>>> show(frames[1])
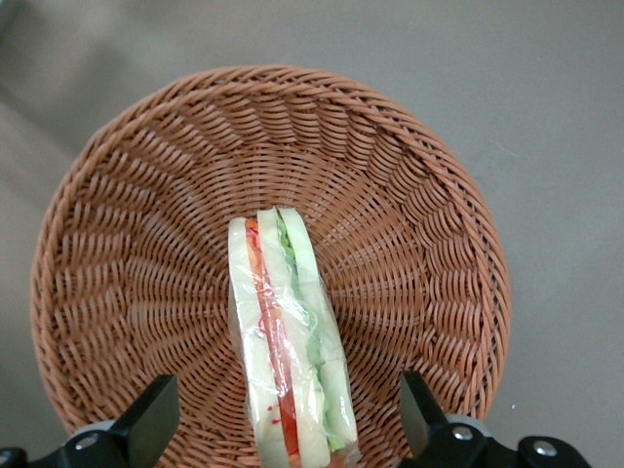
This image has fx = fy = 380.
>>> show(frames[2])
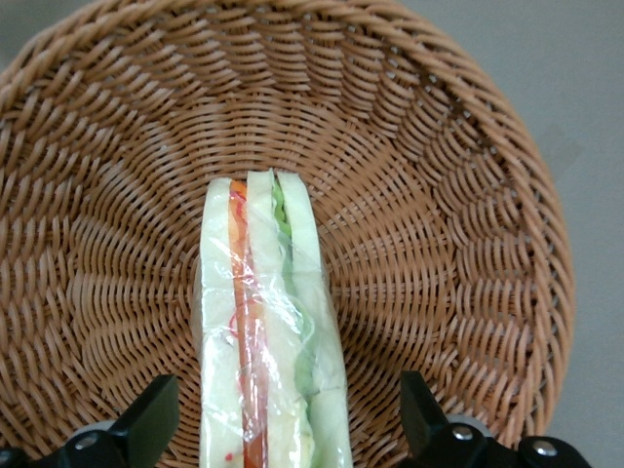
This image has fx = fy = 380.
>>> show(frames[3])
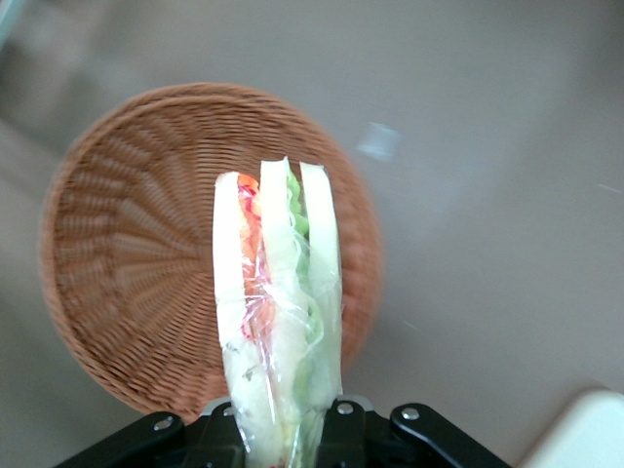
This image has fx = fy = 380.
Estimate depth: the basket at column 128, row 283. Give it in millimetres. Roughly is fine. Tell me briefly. 367 mm.
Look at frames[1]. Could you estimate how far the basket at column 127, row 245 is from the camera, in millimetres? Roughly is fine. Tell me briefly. Roughly 266 mm.
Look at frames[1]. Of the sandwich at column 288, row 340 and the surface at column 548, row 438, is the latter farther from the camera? No.
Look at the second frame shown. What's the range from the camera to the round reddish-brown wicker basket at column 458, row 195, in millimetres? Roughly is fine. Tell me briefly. 185 mm, roughly.
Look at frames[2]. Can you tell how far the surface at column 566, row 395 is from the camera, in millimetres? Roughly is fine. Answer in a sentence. It's about 222 mm away.
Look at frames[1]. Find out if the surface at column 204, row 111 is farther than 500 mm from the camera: No.
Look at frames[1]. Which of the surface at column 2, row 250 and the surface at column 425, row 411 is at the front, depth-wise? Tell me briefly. The surface at column 425, row 411, it seems.
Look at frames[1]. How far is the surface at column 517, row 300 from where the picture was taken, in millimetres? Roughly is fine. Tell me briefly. Somewhere near 275 mm.
